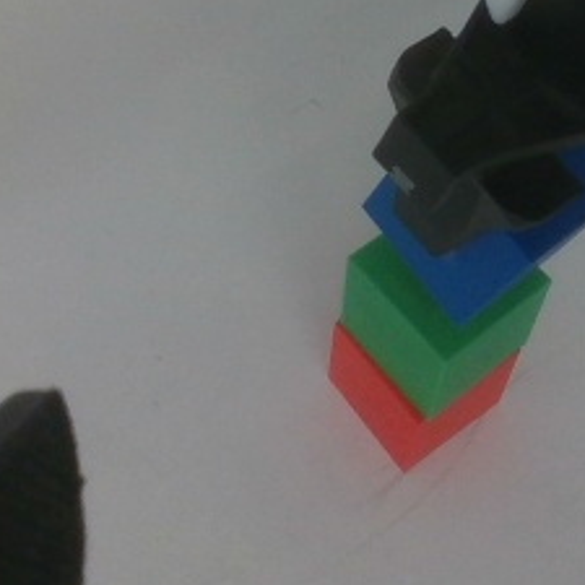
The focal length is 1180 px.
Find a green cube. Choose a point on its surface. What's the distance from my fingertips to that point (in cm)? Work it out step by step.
Where the fingertips would meet: at (447, 476), depth ≈ 11.9 cm
Green cube: at (435, 354), depth ≈ 38.1 cm
Ahead = object depth − fingertip depth = 38.1 − 11.9 = 26.2 cm
Right of the fingertips ≈ 0.5 cm
Down from the fingertips ≈ 2.9 cm
Total distance = √(ahead² + right² + down²) = √(26.2² + 0.5² + 2.9²) = 26.4 cm
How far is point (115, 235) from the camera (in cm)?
53.5
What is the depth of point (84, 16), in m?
0.612
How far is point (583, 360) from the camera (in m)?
0.505
